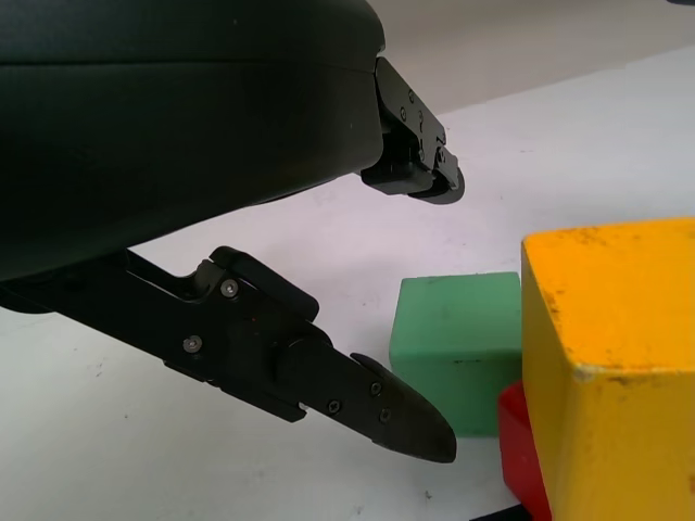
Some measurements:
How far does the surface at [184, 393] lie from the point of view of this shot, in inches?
9.2 in
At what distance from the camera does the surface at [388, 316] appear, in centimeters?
25.3 cm
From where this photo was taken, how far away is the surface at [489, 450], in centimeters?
17.3 cm
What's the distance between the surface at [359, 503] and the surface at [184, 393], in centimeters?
11.9 cm
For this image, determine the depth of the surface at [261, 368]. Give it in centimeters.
9.0 cm
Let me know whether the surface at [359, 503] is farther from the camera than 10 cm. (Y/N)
Y
